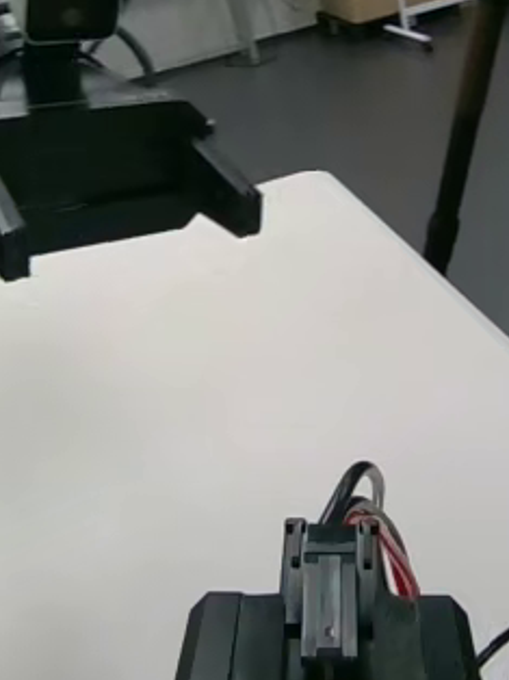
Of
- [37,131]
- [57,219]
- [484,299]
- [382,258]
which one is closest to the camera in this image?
[37,131]

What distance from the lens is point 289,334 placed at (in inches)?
34.27

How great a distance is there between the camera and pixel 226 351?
34.27 inches

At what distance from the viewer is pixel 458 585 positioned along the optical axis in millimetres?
560

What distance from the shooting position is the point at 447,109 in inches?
140.23

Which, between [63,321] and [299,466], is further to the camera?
[63,321]

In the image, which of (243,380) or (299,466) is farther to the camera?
(243,380)

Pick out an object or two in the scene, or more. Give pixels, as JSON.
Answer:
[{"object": "small black plug", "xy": [330, 587]}]

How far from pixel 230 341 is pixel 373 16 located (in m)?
4.135

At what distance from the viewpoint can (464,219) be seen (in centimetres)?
270.7

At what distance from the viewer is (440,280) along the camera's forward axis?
2.928ft

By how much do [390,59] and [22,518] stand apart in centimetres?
417.4

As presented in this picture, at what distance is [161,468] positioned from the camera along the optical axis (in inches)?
29.15

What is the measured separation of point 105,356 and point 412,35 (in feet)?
13.523

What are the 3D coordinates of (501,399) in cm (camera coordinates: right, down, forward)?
(20.4, 4.9, 70.4)

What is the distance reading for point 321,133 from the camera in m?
3.650

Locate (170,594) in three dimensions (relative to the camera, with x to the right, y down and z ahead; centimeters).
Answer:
(-5.6, 17.0, 62.0)

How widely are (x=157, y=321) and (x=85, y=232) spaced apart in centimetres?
57.7
